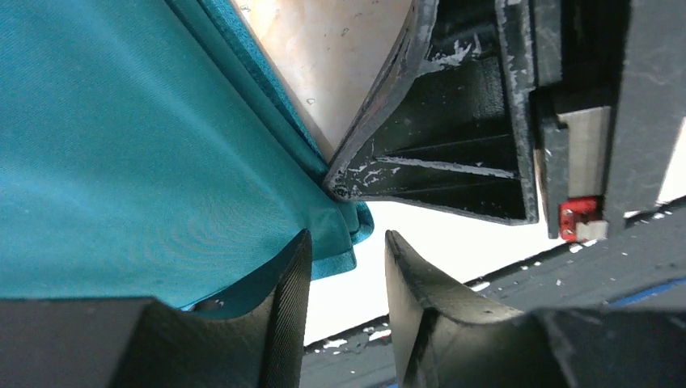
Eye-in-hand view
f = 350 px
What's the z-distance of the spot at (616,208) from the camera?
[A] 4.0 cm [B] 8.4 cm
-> [B] 8.4 cm
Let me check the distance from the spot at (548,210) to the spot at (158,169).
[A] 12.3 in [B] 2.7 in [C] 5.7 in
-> [C] 5.7 in
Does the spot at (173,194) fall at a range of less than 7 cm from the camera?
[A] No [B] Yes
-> [A] No
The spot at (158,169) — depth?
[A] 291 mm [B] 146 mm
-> [B] 146 mm
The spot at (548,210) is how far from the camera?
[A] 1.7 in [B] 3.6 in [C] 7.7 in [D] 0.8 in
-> [B] 3.6 in
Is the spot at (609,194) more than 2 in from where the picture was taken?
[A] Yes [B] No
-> [A] Yes
